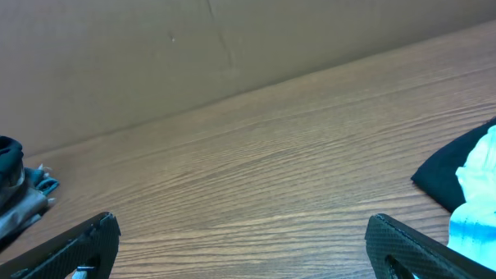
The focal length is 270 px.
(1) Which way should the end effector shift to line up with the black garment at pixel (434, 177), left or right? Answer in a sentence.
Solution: To center on the black garment at pixel (434, 177), the arm must translate right.
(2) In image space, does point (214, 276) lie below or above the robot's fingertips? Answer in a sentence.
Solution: Point (214, 276) appears below the robot's fingertips in the photo.
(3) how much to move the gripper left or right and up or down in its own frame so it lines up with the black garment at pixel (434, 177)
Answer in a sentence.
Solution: In the gripper's own frame, pointing the fingers straight at the black garment at pixel (434, 177) calls for a shift of 19.2 cm to the right and 8.1 cm down.
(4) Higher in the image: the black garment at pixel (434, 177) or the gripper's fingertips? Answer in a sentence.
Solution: In the image, the black garment at pixel (434, 177) appears higher than the gripper's fingertips.
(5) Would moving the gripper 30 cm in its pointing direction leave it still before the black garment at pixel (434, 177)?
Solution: no
